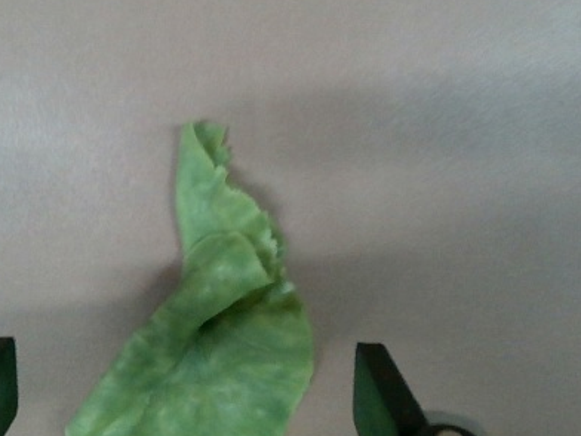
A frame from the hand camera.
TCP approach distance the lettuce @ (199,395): 6.4 cm
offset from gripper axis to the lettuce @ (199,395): right: 0.1 cm, then down: 4.1 cm
